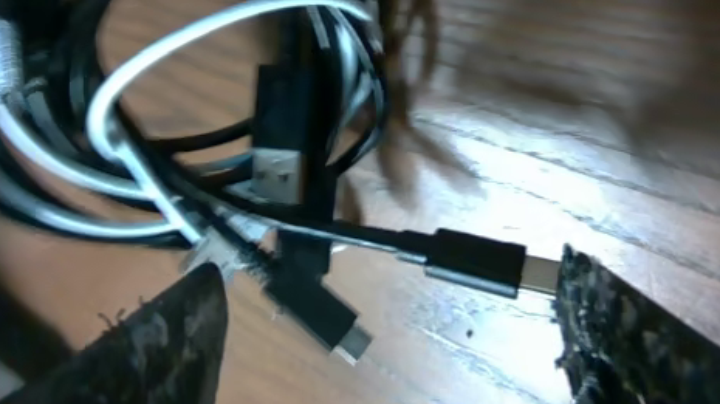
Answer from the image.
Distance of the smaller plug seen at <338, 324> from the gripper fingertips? Around 1.8 centimetres to the smaller plug seen at <338, 324>.
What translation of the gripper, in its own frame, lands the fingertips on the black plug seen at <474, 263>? 2.0 centimetres to the right, 0.5 centimetres up and 0.9 centimetres forward in the hand's frame.
